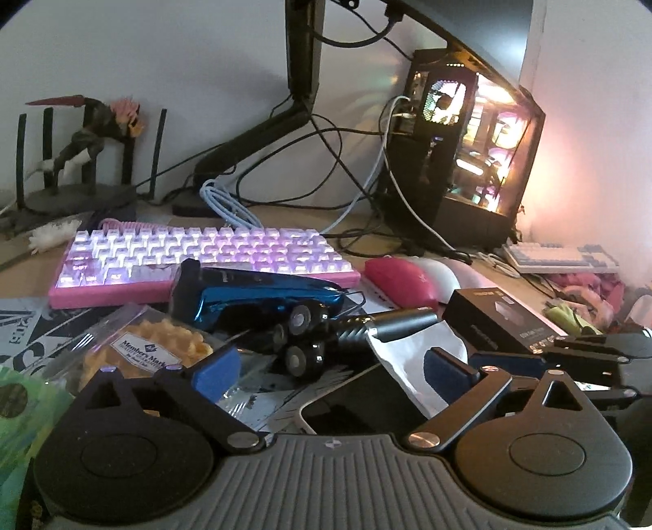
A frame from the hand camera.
| the spot at (151, 240) vs the spot at (149, 474) depth delta (centimeters) | 22.7 |
| nearest to cam (the spot at (392, 343)|the spot at (118, 69)) | spot at (392, 343) |
| 3D distance between the spot at (559, 210) and the spot at (99, 303) (centimeters) | 112.2 |
| sensor-to-spot at (99, 303) distance (centimeters) | 19.2 |
